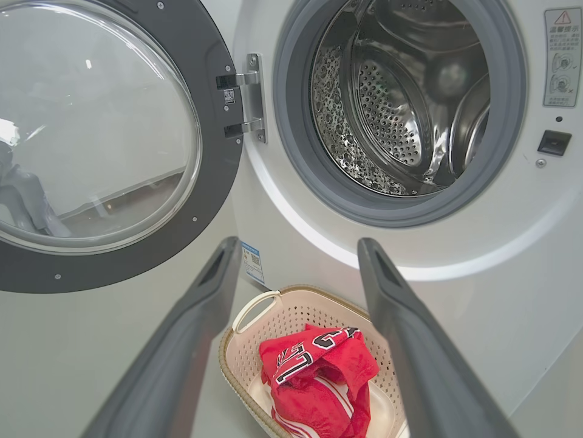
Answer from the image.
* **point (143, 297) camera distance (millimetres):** 731
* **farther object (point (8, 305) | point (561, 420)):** point (8, 305)
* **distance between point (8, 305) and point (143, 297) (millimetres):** 350
